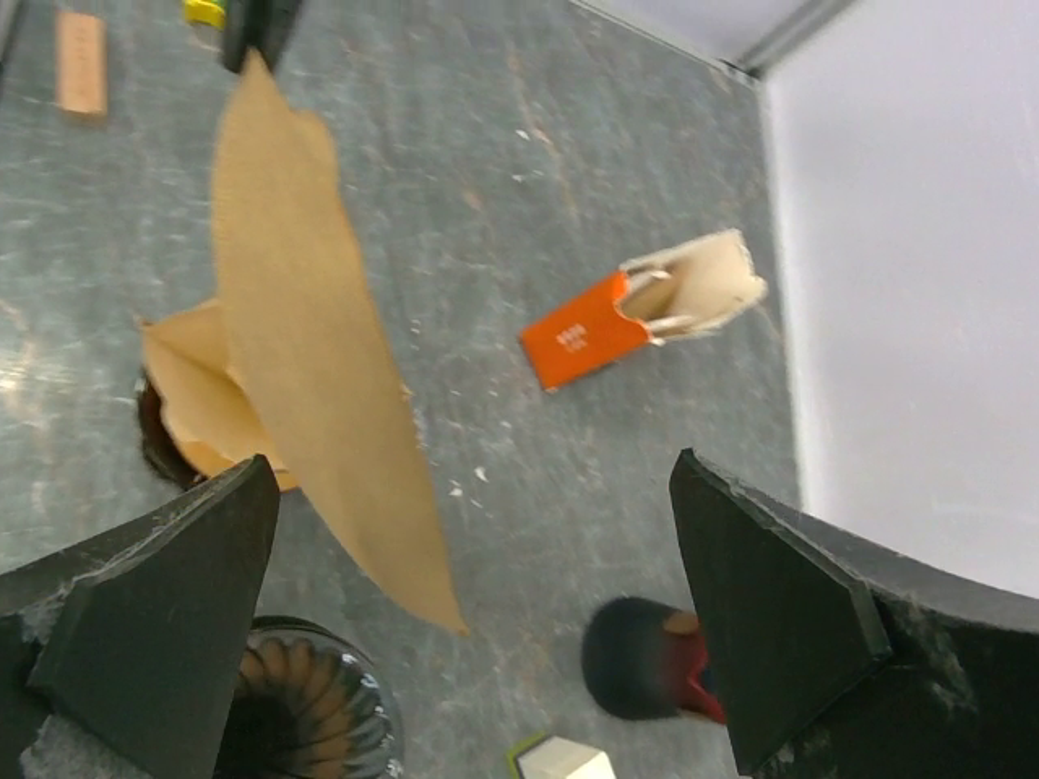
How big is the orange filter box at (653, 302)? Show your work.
Actual size ≈ 18.5 cm
Opposite edges: (525, 349), (752, 267)
Apparent size = √((752 - 525)² + (349 - 267)²) = 241 px
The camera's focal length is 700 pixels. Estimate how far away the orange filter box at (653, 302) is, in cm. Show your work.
Distance from the camera = focal length · actual size / apparent size = 700 · 18.5 / 241 = 53.7 cm
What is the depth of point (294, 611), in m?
0.442
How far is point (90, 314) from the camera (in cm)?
43.1
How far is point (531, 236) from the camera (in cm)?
60.8
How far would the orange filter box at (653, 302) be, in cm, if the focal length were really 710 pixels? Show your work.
Distance from the camera = focal length · actual size / apparent size = 710 · 18.5 / 241 = 54.5 cm
